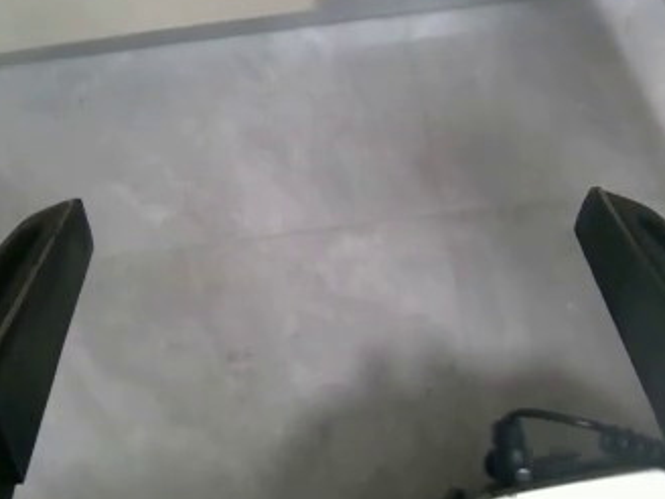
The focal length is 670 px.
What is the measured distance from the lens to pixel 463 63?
83.8 centimetres

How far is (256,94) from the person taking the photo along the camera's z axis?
81.4cm

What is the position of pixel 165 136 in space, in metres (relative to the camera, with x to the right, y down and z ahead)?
(-0.205, -0.138, 0.794)

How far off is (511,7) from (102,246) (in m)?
0.597

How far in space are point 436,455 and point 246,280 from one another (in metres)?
0.285

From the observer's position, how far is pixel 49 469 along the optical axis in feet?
2.271

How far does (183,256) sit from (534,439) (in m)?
0.428

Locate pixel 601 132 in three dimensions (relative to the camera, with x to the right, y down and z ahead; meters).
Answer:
(0.325, -0.143, 0.822)

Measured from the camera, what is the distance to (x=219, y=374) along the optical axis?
0.729 metres

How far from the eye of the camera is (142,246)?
30.02 inches

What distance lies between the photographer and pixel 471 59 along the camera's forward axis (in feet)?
2.756

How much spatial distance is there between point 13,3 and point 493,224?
567 mm

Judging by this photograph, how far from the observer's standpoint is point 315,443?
71.7 centimetres

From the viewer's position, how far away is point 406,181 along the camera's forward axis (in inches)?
31.38

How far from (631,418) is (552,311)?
14.0 cm

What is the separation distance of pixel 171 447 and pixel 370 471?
0.710 feet

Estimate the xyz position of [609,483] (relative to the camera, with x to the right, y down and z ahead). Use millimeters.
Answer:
(198, 168, 486)

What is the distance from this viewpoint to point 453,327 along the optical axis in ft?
2.483
